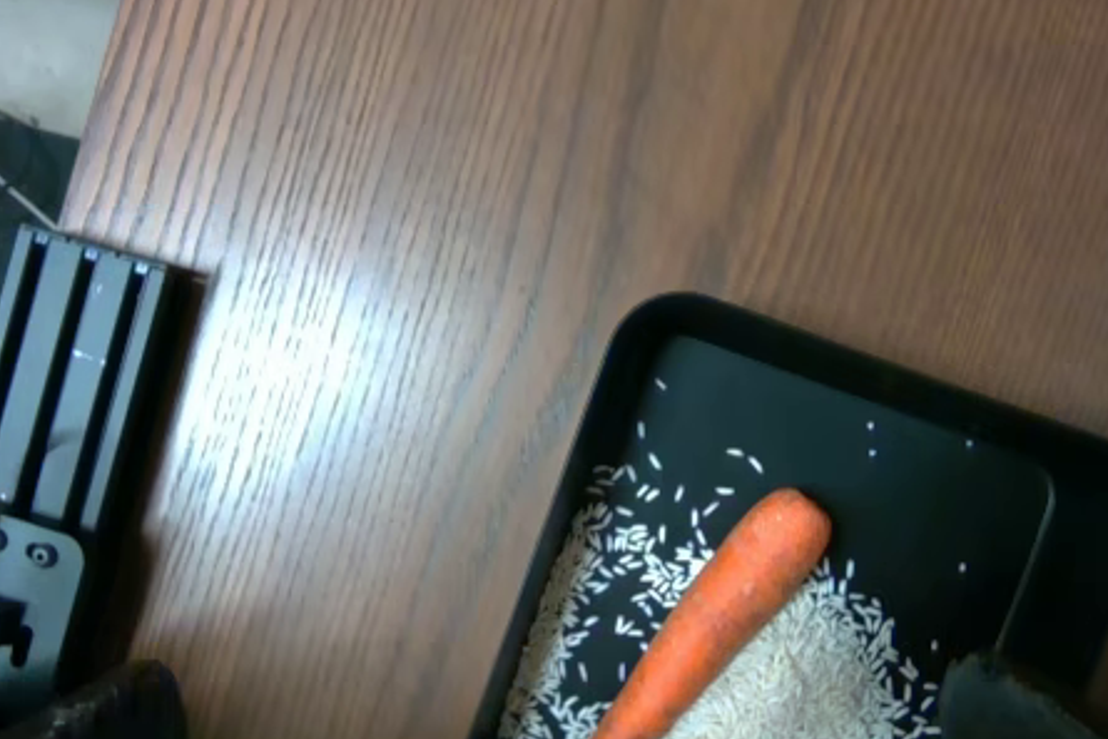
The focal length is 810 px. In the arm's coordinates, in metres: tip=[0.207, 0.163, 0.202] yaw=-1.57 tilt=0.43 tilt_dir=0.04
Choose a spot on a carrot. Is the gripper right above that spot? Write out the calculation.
Carrot: at (708, 635)
Where the gripper would land: (570, 496)
Gap right in the image ≈ 0.049 m
Gap up in the image ≈ -0.049 m
Image right, in the arm's axes = (cos(yaw), sin(yaw)) = (cos(-1.57), sin(-1.57)) = (0.001, -1.000)
Image up, in the arm's axes = (-sin(yaw), cos(yaw)) = (1.000, 0.001)
Move = gap right × image right + gap up × image up = 0.049 × (0.001, -1.000) + (-0.049) × (1.000, 0.001) = (-0.049, -0.049) m
New position = tip + move = (0.207, 0.163) + (-0.049, -0.049) = (0.158, 0.114) m
Length of the move = √((-0.049)² + (-0.049)²) = 0.069 m
Lined up (within 0.02 m)? 0.069 ≥ 0.02, so no
